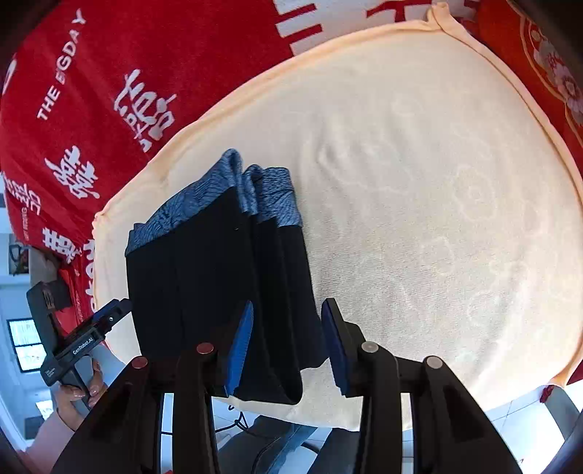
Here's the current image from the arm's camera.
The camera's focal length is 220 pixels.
Is the camera more than 0.4m away from the cream cloth @ <437, 218>? (yes/no)
Answer:
no
how far away is the pants @ <218, 284> from the camera in this shot
Tell me briefly.
Answer:
Close to 0.171m.
Which has more distance from the camera: the surface at <212, 320> or the surface at <203, 143>? Tell me briefly.
Answer:
The surface at <203, 143> is more distant.
Is the distance from the camera to the surface at <313, 216> smaller than the distance from the camera to the surface at <218, 393>? (yes/no)
Answer:
no
which is deeper the surface at <257, 274> or the surface at <354, 306>
Tell me briefly.
Answer:
That would be the surface at <354, 306>.
How far is the surface at <212, 195> from me, looking through this camera? Tell me briefly.
Answer:
Depth: 0.172m.
